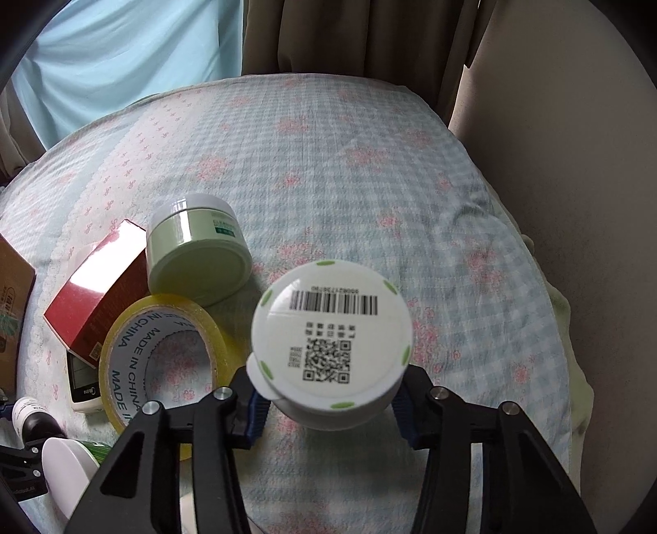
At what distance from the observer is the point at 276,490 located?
0.099 metres

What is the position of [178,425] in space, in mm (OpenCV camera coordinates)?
(-50, 49, 62)

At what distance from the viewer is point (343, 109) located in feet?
1.004

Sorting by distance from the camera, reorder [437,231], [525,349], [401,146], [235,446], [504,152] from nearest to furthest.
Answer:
[235,446], [525,349], [437,231], [401,146], [504,152]

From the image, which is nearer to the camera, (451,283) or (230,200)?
(451,283)

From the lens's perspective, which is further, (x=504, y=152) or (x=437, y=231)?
(x=504, y=152)

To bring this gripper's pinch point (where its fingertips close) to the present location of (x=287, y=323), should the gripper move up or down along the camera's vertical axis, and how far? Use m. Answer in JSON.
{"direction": "up", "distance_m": 0.023}

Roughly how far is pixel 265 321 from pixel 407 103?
0.455m

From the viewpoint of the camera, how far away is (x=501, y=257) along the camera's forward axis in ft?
0.585

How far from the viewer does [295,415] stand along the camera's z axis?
74mm

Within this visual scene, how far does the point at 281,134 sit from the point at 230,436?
0.294m

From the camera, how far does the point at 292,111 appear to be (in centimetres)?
29.6

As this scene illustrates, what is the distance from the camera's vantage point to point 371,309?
0.078 metres

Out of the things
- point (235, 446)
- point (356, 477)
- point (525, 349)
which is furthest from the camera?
point (525, 349)

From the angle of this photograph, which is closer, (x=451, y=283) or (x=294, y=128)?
(x=451, y=283)

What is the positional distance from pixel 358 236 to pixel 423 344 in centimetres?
9.0

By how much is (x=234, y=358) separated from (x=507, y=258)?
8.73 inches

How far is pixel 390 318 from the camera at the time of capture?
0.249 feet

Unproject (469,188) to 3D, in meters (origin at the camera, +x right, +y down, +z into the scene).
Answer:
(0.147, -0.093, 0.221)

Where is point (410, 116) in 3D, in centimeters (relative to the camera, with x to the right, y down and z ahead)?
(12.7, -24.9, 31.5)

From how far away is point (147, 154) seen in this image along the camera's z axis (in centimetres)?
24.4

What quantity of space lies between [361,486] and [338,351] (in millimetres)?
99

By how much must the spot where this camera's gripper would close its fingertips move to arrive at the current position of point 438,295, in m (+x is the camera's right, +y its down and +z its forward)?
(0.075, -0.024, 0.032)

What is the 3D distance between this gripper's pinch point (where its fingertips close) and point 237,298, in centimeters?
7.0

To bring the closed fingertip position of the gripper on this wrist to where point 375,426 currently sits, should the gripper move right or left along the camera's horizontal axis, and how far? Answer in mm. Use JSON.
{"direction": "right", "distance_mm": 25}

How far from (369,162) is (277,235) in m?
0.129

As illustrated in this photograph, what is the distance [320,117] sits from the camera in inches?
11.30
